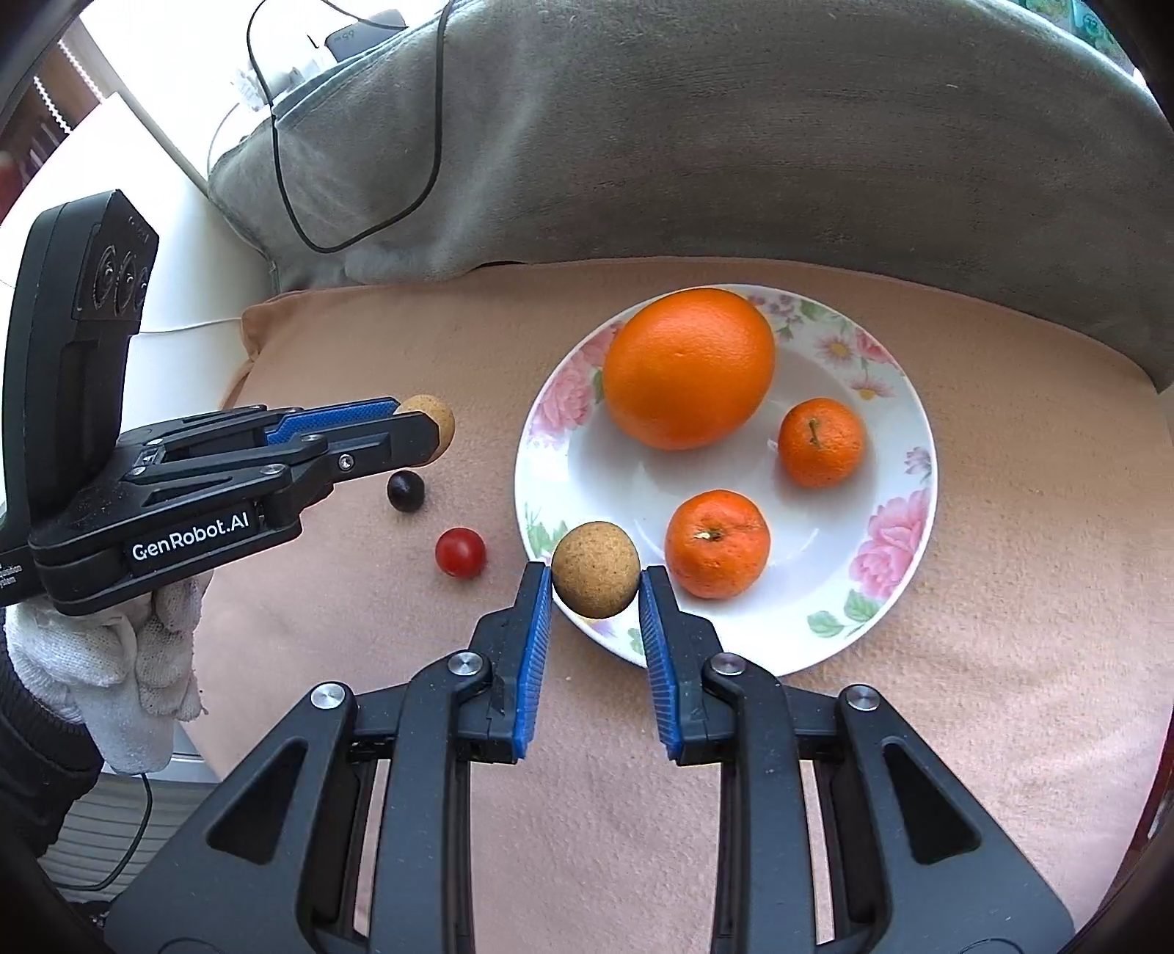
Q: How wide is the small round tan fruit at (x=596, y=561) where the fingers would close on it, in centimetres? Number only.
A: 2.4
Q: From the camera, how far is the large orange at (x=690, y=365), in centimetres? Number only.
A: 16.0
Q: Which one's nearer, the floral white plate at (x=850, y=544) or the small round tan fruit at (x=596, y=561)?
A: small round tan fruit
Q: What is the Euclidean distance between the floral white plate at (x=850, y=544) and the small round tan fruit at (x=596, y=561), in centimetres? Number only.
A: 10.9
